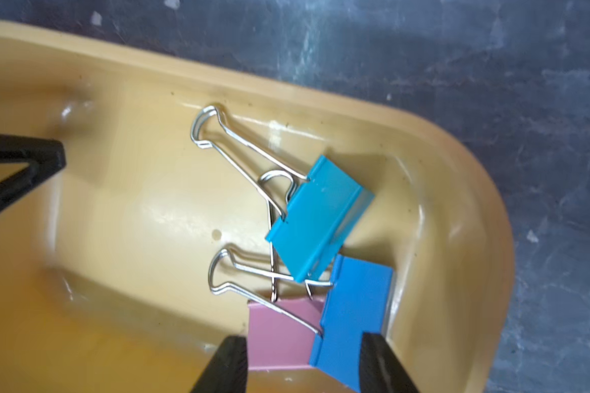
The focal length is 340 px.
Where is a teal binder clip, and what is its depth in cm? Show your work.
Location: (319, 216)
Opposite edges: (192, 125), (342, 243)
Size in the image = sqrt((342 - 192)**2 + (243 - 125)**2) = 191 px
True size ~ 10.2 cm
Distance = focal length * true size / size in the image = 340 * 10.2 / 191 = 18.2 cm
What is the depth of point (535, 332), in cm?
17.3
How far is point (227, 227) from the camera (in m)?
0.197
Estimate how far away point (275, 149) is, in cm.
18.6
